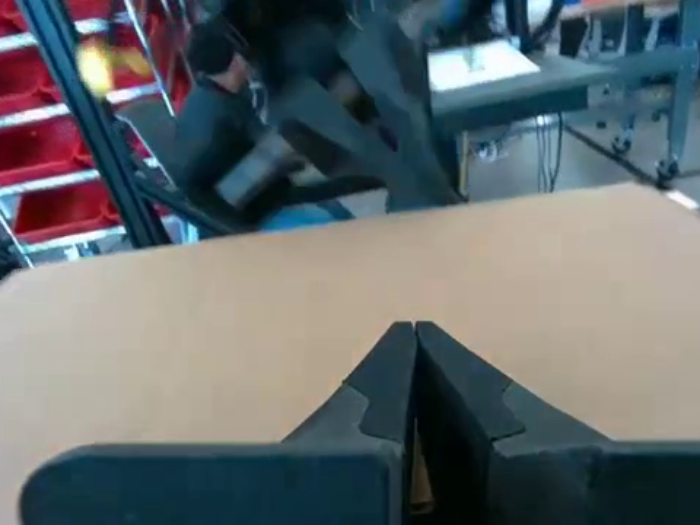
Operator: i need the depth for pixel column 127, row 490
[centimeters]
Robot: 3.5 cm.
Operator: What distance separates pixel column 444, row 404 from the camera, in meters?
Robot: 0.077 m.
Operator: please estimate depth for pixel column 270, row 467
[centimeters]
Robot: 3.4 cm.
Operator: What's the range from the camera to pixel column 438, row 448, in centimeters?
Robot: 8.0 cm.
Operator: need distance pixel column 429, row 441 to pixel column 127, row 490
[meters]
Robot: 0.061 m.
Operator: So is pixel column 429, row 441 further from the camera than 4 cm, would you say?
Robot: Yep.
